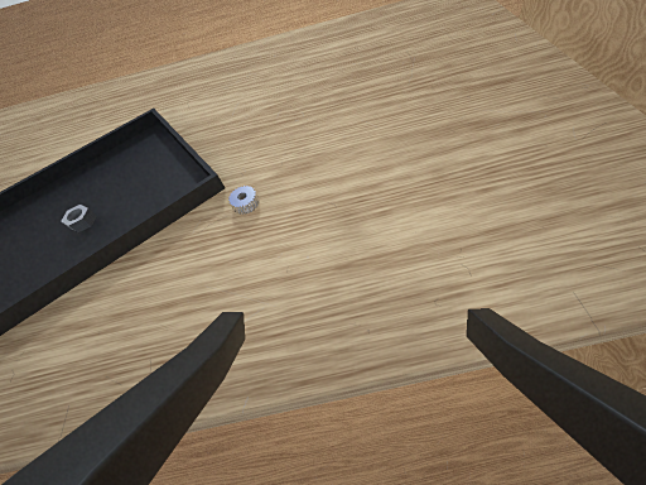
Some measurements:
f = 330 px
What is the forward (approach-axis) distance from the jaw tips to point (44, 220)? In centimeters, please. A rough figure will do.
26 centimeters.

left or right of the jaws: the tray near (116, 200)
Left.

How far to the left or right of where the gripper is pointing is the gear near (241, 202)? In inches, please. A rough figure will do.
4 inches left.

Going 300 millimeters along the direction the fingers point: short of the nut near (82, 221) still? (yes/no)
No.

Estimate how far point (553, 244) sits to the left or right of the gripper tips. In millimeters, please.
167 millimeters right.

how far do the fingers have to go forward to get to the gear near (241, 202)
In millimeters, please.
214 millimeters.

